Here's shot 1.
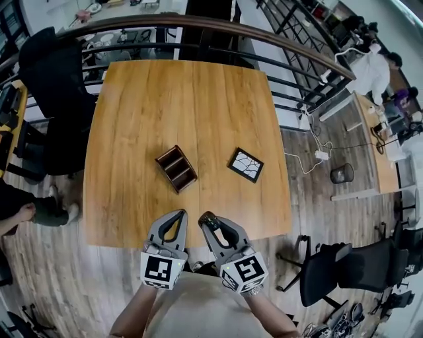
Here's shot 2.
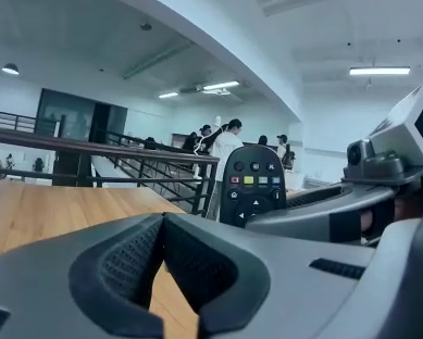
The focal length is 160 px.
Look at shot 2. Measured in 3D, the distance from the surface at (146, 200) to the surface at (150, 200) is 2.7 centimetres.
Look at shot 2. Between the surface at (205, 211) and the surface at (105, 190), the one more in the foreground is the surface at (105, 190).
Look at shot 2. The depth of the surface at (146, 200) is 90.4 centimetres.
